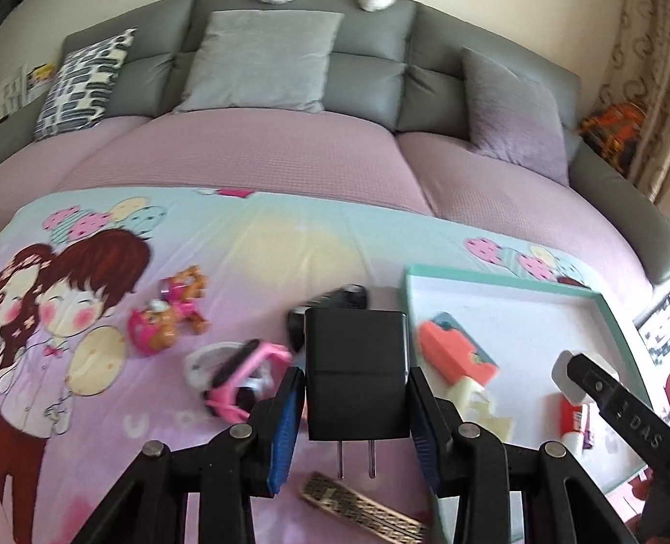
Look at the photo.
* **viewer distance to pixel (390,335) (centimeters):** 10.9
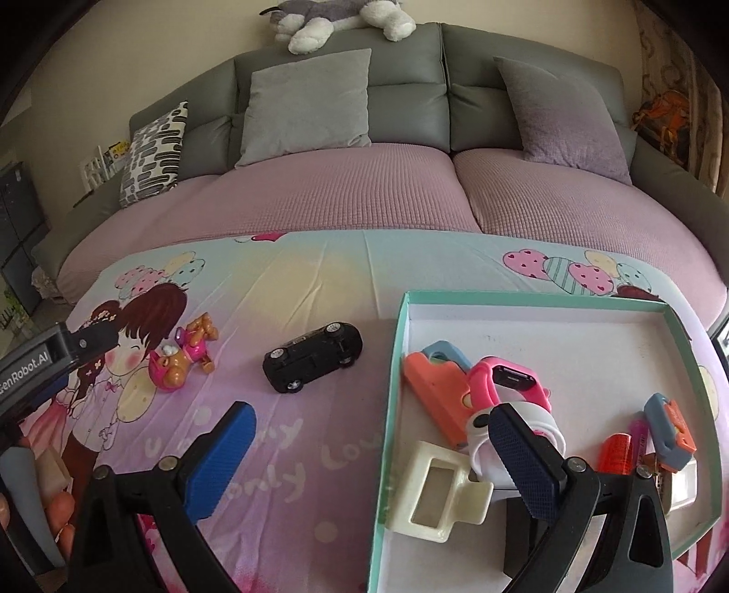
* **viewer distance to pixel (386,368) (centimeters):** 20.5
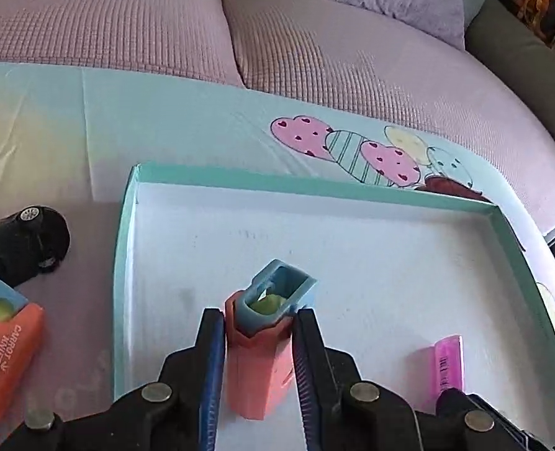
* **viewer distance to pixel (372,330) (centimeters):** 21.3
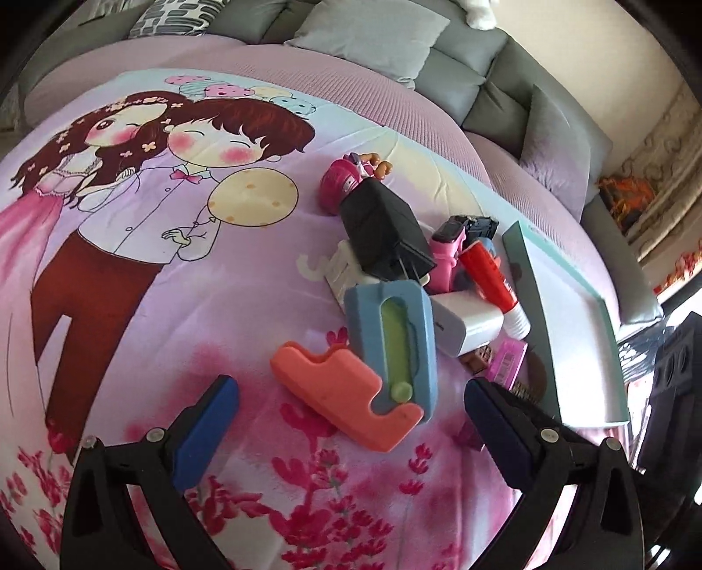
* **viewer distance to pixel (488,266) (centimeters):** 16.2
